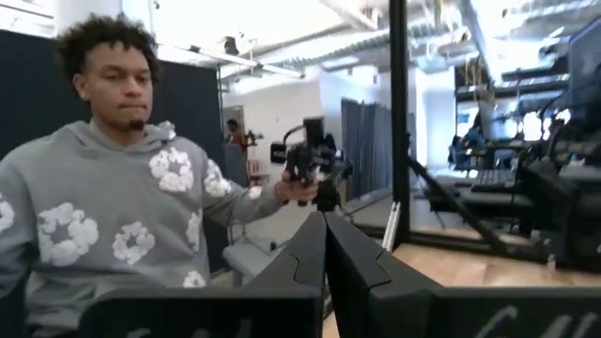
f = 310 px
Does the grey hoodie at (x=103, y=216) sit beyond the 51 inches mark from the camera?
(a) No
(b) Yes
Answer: a
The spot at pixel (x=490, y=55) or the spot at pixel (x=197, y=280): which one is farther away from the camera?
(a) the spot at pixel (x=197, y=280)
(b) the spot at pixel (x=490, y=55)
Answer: b
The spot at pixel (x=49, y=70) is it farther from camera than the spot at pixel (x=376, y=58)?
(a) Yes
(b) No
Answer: b
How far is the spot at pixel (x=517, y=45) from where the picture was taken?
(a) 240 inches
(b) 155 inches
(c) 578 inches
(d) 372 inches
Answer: b
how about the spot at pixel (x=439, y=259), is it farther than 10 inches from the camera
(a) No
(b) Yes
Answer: b
